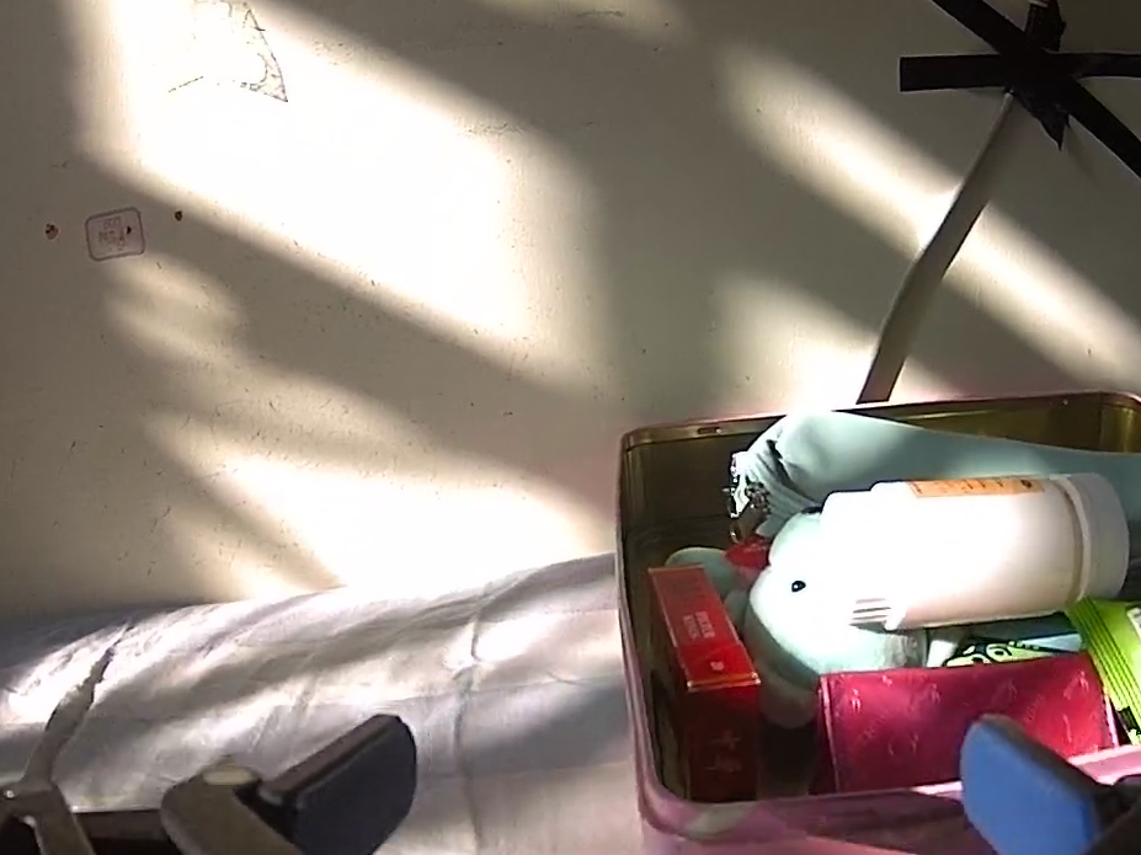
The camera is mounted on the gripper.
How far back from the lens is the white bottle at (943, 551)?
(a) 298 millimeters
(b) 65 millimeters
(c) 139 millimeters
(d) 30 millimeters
a
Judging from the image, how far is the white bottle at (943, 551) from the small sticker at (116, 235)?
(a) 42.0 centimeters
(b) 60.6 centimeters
a
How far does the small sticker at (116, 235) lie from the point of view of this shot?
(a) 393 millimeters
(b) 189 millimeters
a
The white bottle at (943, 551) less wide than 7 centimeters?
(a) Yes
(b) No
a
